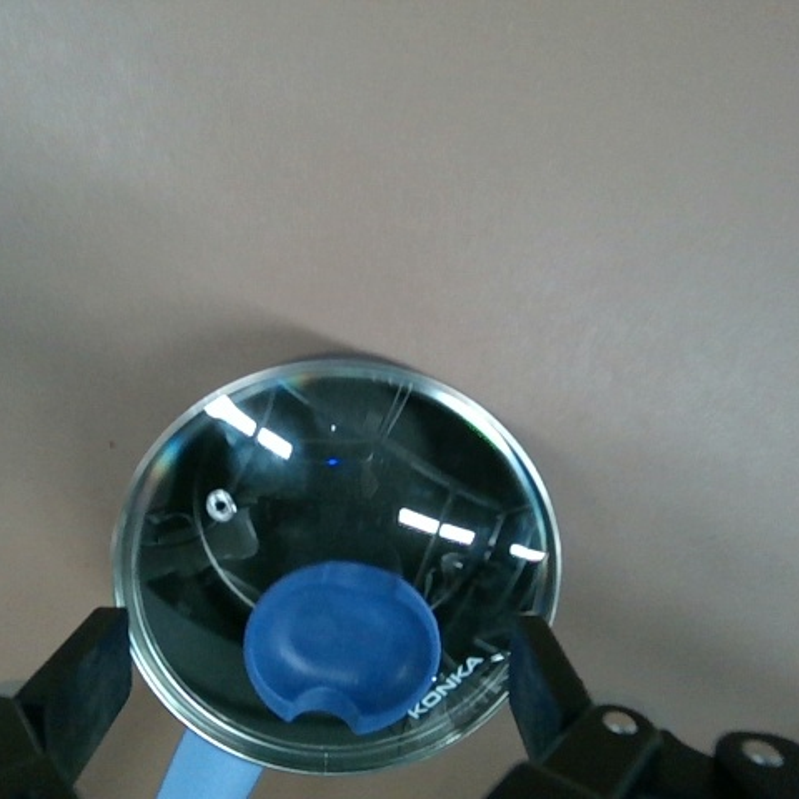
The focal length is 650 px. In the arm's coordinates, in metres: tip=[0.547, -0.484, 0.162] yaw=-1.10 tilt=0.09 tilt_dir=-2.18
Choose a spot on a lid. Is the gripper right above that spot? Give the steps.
Lid: pixel (332, 458)
Spot straight below the gripper: (324, 559)
Error right in the picture ≈ 0.003 m
Error up in the picture ≈ 0.025 m
Picture right, in the arm's axes = (cos(yaw), sin(yaw)) = (cos(-1.10), sin(-1.10)) = (0.454, -0.891)
Picture up, in the arm's axes = (-sin(yaw), cos(yaw)) = (0.891, 0.454)
Move = error right × picture right + error up × picture up = 0.003 × (0.454, -0.891) + 0.025 × (0.891, 0.454) = (0.024, 0.009) m
Goal = tip + move = (0.547, -0.484) + (0.024, 0.009) = (0.571, -0.475) m
Distance to move = √(0.024² + 0.009²) = 0.026 m
Lined up (within 0.02 m)? 0.026 ≥ 0.02, so no
